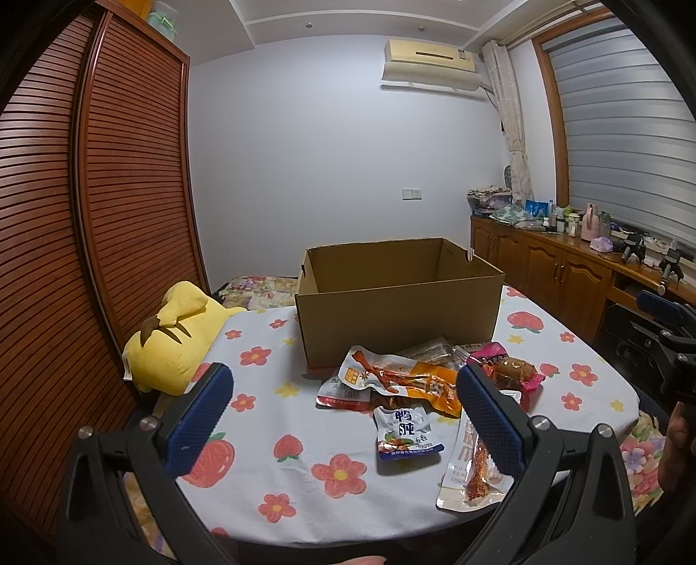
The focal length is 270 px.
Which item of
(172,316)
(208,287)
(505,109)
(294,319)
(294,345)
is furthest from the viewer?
(505,109)

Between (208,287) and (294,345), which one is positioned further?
(208,287)

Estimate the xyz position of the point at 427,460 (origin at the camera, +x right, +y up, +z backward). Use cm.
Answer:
(8.3, -17.8, -22.2)

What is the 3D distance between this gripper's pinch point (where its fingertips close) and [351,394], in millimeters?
206

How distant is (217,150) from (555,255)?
8.541 feet

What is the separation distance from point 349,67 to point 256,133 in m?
0.974

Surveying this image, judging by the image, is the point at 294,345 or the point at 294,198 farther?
the point at 294,198

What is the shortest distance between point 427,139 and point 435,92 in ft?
1.617

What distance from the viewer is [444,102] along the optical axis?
1831 mm

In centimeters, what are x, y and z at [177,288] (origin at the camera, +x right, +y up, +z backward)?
(-50.7, -0.2, -68.4)

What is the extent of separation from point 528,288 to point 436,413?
170.9 centimetres

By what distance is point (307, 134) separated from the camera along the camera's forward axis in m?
1.891

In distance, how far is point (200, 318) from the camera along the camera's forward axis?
2.280 ft

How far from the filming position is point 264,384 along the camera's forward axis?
35.2 cm

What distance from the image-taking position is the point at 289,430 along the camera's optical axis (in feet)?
0.896

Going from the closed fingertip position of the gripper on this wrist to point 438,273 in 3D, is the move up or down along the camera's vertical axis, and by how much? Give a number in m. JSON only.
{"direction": "up", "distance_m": 0.067}

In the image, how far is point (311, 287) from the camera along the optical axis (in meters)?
0.478

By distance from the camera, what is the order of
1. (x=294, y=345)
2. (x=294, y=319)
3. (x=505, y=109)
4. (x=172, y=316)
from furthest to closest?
(x=505, y=109) → (x=172, y=316) → (x=294, y=319) → (x=294, y=345)

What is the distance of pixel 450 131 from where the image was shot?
193.3cm

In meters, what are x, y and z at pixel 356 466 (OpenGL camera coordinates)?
(0.009, -0.182, -0.226)

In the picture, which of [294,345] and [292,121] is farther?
[292,121]

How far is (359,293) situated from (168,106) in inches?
50.25

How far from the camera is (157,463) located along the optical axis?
4.3 centimetres

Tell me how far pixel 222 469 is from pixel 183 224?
3.900 feet

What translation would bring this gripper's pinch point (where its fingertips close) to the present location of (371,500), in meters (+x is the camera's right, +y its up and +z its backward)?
(0.023, -0.161, -0.056)

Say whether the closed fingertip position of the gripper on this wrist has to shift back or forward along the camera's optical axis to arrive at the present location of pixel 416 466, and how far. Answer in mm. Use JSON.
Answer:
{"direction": "forward", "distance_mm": 87}

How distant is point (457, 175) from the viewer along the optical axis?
208.6 centimetres
